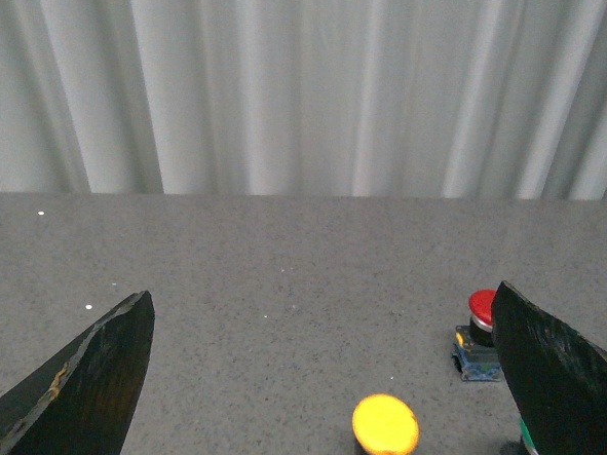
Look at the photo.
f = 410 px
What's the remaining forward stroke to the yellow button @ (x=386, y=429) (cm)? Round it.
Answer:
The yellow button @ (x=386, y=429) is 6 centimetres ahead.
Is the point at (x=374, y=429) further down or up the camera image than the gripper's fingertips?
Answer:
In the camera image, the point at (x=374, y=429) appears further down.
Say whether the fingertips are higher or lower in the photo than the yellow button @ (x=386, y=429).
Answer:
The fingertips are higher in the photo.
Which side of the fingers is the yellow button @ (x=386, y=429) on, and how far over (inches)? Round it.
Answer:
Estimate: 2 inches right.
